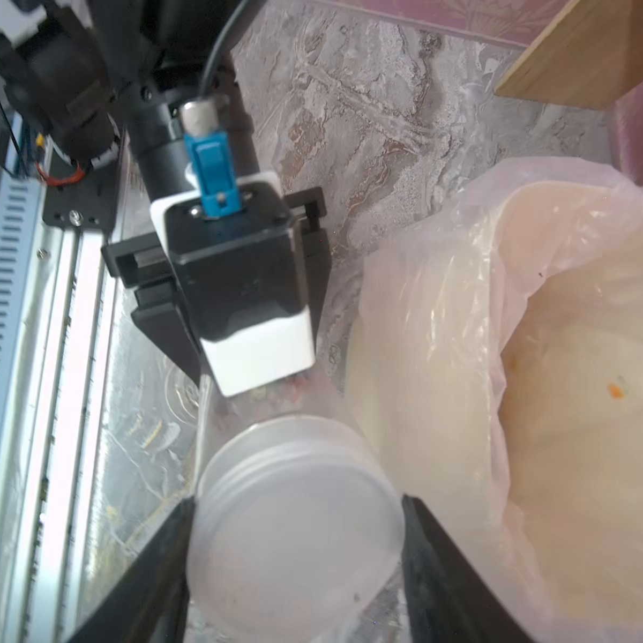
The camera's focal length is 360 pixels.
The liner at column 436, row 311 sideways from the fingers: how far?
7.5 cm to the right.
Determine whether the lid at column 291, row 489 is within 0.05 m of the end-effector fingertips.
Yes.
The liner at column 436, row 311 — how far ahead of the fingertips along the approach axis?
11.3 cm.
